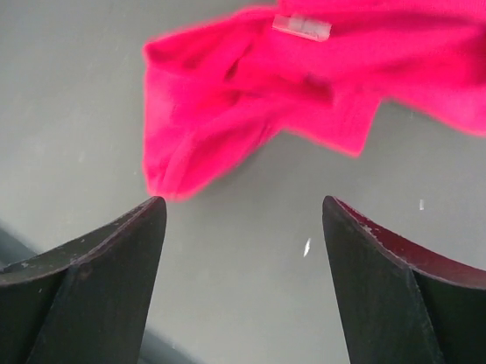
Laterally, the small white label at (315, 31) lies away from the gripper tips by 1.4 inches to the right.
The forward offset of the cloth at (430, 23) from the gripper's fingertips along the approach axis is 2.7 inches.
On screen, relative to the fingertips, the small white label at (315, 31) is higher.
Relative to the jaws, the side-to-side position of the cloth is 3.4 inches to the right.
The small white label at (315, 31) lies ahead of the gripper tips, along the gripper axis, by 3.3 inches.
